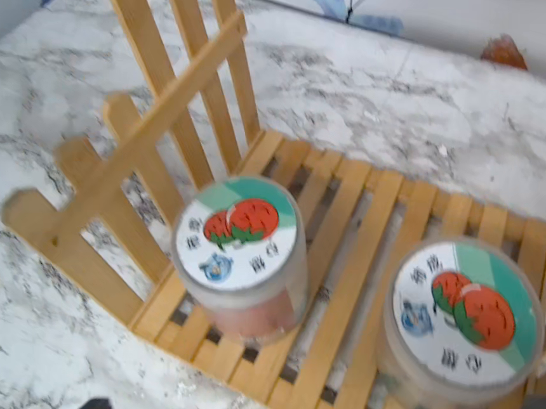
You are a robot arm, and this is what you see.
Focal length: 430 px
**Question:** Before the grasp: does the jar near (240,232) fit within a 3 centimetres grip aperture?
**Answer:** No

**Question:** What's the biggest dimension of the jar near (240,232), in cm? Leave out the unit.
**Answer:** 10.9

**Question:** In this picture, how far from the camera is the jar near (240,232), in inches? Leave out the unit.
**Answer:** 10.5

